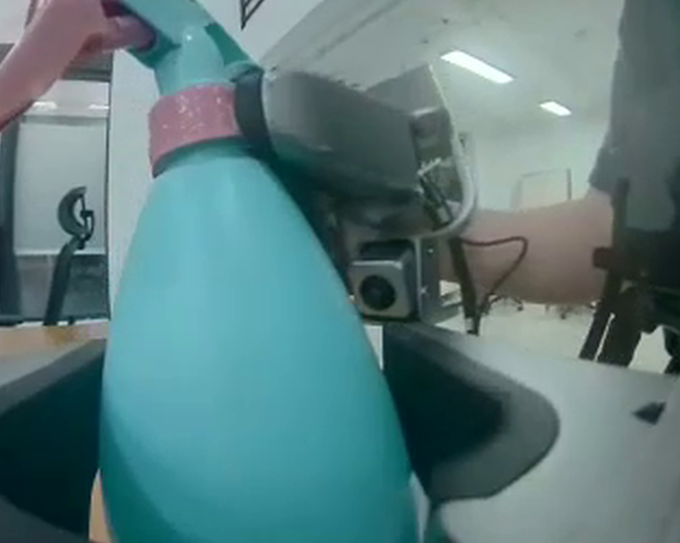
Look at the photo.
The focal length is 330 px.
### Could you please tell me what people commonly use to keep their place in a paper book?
A bookmark

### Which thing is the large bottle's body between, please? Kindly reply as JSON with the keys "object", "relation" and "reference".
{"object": "bottle body", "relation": "between", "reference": "dark gripper fingers"}

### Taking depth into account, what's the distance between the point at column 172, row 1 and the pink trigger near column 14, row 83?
6.7 cm

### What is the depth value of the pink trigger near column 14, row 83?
5.9 cm

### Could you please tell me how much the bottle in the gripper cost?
I'm sorry, but the photo doesn't show what the bottle cost, so I can't tell.

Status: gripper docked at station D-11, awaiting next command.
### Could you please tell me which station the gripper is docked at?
Station D-11

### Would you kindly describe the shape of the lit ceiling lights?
The lit ceiling lights are long, narrow rectangles.

